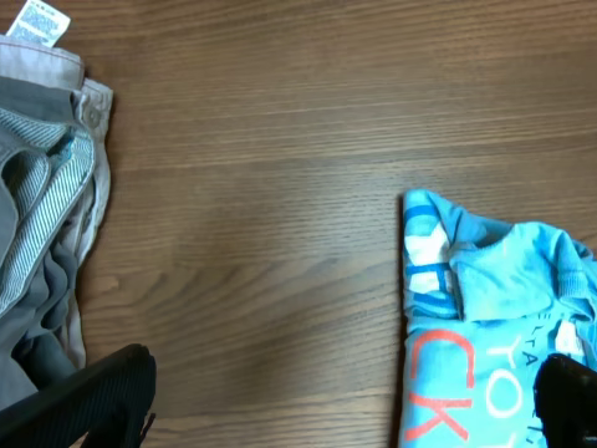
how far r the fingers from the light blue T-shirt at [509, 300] Roughly 24.5 centimeters
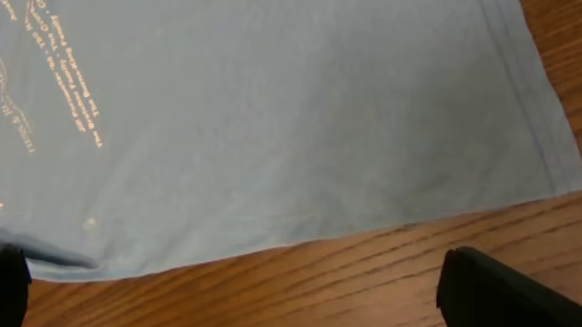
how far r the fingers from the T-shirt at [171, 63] Roughly 19.7 centimeters
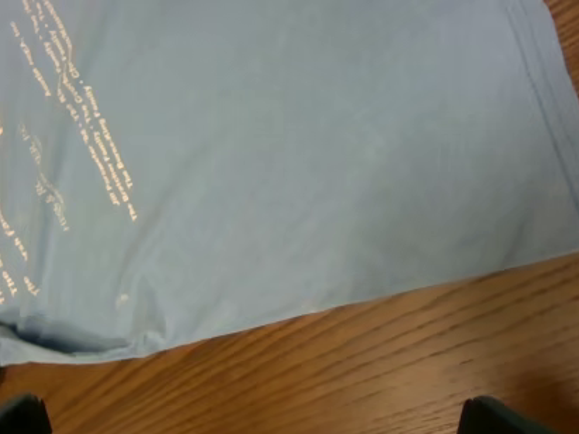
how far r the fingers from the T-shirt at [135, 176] Roughly 24.4 centimeters
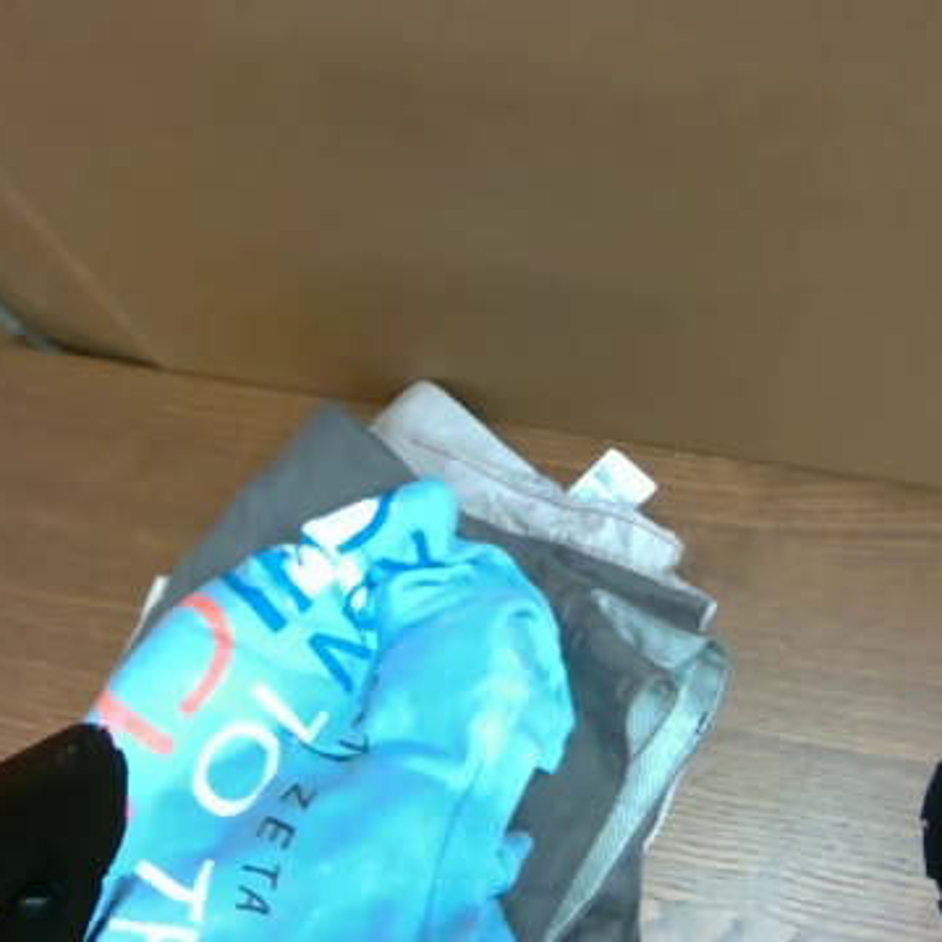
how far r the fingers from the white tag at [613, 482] Roughly 43.0 centimeters
